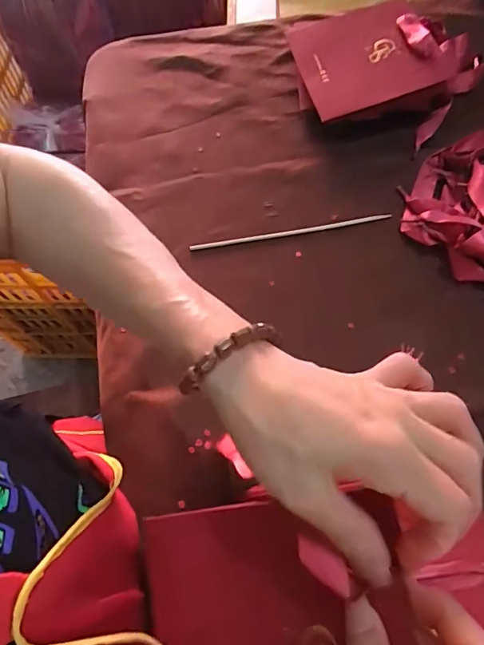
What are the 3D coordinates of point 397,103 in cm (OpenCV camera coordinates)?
(16.3, -23.0, 47.4)

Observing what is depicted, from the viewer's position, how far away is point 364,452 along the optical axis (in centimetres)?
17.8

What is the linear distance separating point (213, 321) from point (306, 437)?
6.8 cm

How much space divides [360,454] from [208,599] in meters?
0.12

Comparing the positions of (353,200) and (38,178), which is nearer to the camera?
(38,178)

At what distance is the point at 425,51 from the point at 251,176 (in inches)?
8.75

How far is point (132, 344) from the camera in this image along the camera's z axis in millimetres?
387

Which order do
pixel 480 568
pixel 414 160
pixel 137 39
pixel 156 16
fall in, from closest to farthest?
pixel 480 568
pixel 414 160
pixel 137 39
pixel 156 16

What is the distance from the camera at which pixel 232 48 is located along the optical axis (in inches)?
21.93

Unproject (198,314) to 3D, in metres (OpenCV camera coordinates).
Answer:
(-0.020, -0.004, 0.211)

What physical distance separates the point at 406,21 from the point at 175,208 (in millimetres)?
329

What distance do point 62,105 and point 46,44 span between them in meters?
0.12

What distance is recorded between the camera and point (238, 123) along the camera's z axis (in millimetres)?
508

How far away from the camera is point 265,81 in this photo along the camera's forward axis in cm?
53.6

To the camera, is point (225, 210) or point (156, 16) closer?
point (225, 210)

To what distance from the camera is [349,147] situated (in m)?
0.49

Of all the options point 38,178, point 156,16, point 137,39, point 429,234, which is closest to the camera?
point 38,178

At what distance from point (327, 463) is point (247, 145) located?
0.40m

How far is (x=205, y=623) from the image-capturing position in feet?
0.75

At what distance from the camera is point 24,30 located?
2.735 ft

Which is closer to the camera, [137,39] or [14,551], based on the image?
[14,551]

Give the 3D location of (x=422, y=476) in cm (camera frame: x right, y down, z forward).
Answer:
(7.1, 6.1, 17.7)

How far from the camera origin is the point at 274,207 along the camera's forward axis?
1.501 ft
